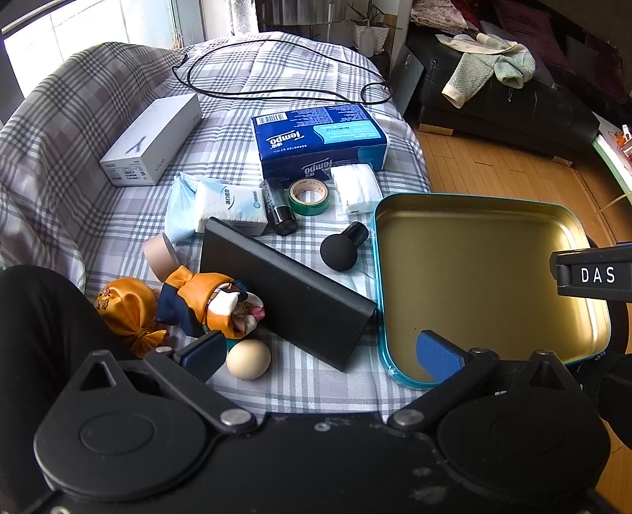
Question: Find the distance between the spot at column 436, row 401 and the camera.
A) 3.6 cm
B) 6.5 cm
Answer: B

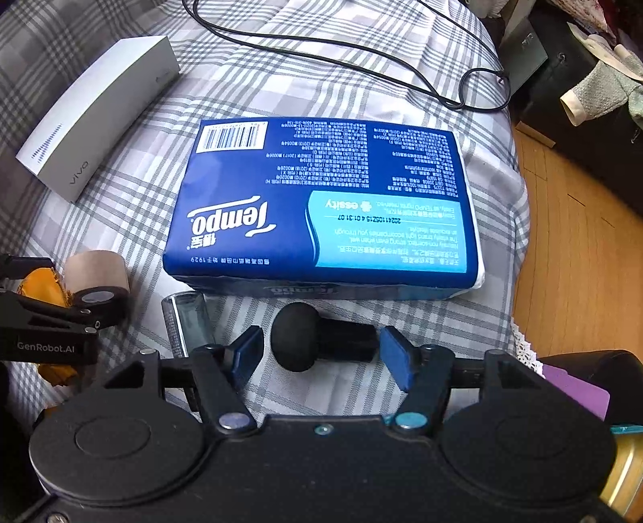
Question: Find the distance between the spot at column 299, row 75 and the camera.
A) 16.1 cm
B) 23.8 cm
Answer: B

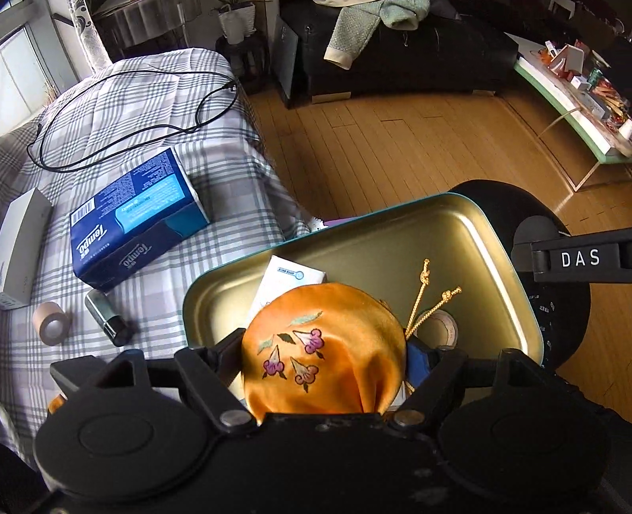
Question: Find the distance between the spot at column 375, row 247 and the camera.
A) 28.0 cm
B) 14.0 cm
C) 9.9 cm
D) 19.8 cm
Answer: A

